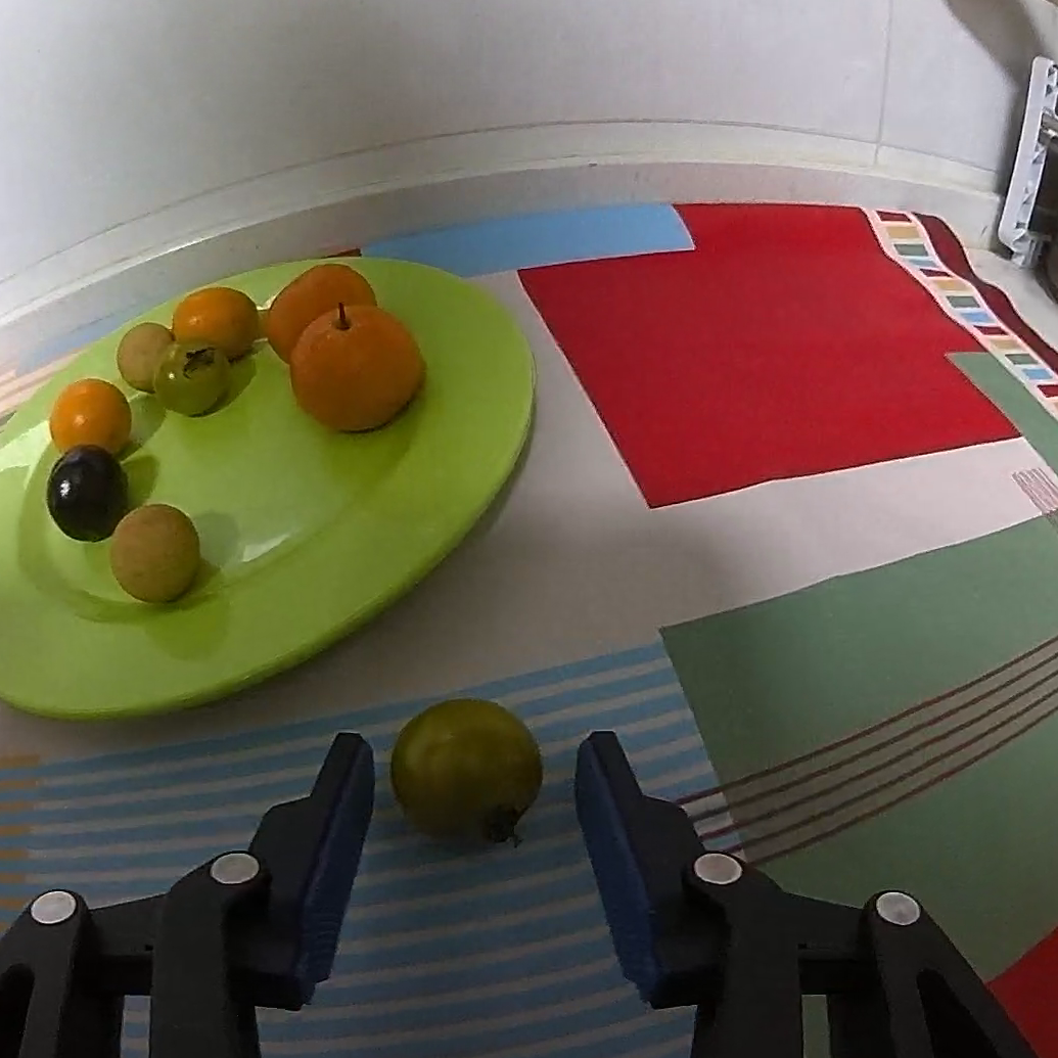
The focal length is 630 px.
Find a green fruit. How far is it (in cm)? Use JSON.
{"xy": [466, 765], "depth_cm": 10.6}
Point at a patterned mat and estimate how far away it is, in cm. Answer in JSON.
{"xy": [773, 369], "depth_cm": 20.1}
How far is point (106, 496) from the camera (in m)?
0.169
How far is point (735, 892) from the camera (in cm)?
7.0
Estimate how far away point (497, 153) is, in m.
0.248
